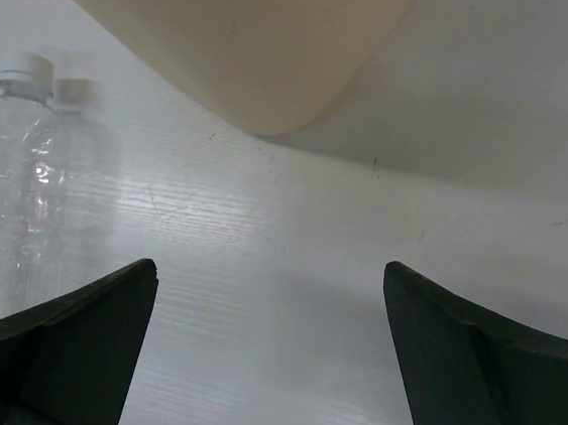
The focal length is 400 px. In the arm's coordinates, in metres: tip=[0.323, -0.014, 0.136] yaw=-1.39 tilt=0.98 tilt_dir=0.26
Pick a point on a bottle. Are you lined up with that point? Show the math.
Bottle: pixel (13, 160)
Going straight down, the gripper lands at: (297, 266)
Error right in the picture: about -0.218 m
Error up in the picture: about 0.077 m
Picture right, in the arm's axes = (cos(yaw), sin(yaw)) = (cos(-1.39), sin(-1.39)) = (0.180, -0.984)
Picture up, in the arm's axes = (-sin(yaw), cos(yaw)) = (0.984, 0.180)
Move = error right * picture right + error up * picture up = -0.218 * (0.180, -0.984) + 0.077 * (0.984, 0.180) = (0.037, 0.228) m
Goal = tip + move = (0.323, -0.014) + (0.037, 0.228) = (0.360, 0.214) m
Distance to move = sqrt(0.037^2 + 0.228^2) = 0.231 m
Lined up (within 0.02 m)? 0.231 >= 0.02, so no
